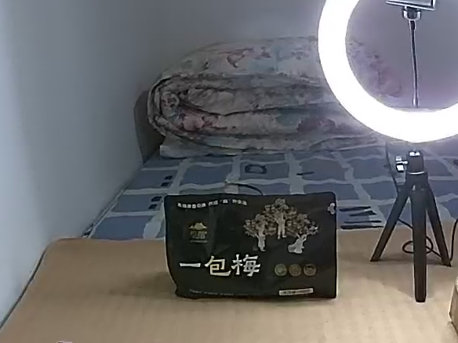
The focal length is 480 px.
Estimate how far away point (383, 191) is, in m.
1.094
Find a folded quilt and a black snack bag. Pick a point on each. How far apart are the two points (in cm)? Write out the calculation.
Folded quilt: pixel (238, 95), depth ~ 135.5 cm
Black snack bag: pixel (251, 257), depth ~ 65.6 cm
Gap across the image ~ 40.9 cm
Depth gap = 135.5 - 65.6 = 69.9 cm
Total distance = sqrt(gap across the image**2 + depth gap**2) = sqrt(40.9**2 + 69.9**2) = 81.0 cm
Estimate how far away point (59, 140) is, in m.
0.841
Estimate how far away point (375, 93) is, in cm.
61.6
